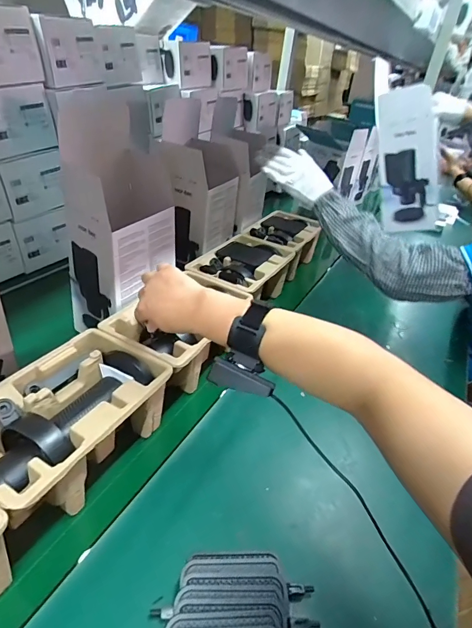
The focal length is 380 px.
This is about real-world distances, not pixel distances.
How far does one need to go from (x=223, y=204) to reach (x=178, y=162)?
129mm

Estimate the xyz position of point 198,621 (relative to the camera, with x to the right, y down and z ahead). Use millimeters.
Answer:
(-33, 268, 331)

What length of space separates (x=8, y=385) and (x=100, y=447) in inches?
5.14

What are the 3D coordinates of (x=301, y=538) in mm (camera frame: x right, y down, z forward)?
(75, 258, 438)

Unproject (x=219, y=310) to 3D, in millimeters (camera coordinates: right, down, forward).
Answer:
(-18, -4, 400)

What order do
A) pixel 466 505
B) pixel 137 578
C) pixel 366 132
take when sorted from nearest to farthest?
pixel 466 505, pixel 137 578, pixel 366 132

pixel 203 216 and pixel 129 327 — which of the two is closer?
pixel 129 327

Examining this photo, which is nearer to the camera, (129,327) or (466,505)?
(466,505)

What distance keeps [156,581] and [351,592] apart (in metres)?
0.20

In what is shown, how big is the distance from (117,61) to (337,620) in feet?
3.65

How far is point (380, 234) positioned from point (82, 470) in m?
0.60

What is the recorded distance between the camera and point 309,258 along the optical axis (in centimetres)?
104.3

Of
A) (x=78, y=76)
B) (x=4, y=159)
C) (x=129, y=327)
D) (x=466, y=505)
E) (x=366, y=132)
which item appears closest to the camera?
(x=466, y=505)

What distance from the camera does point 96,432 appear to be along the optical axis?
39.7 centimetres

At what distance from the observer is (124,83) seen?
3.066 feet

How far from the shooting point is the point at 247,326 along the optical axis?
1.256 feet

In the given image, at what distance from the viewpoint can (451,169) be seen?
2.06 meters

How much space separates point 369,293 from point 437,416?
538 mm

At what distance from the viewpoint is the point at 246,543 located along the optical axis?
0.43 metres

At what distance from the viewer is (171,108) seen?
2.421ft

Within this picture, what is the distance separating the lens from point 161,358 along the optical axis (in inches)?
19.73

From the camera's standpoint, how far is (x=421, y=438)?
30.4cm

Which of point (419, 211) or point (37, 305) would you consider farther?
point (419, 211)
